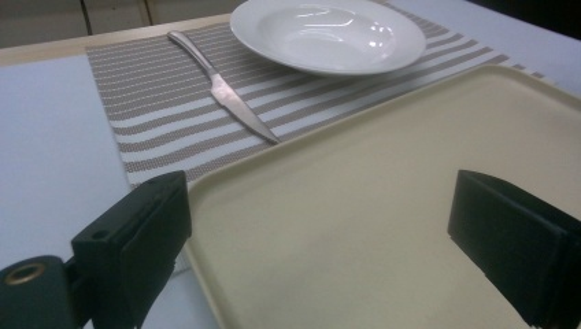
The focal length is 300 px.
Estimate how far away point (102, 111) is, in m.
0.25
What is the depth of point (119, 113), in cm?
24.9
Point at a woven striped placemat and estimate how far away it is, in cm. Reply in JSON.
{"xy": [178, 133], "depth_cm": 23.6}
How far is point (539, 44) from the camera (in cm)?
41.0
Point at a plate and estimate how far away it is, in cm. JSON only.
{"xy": [328, 37], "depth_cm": 36.2}
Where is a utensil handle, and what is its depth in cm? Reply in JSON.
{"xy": [176, 36], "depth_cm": 34.6}
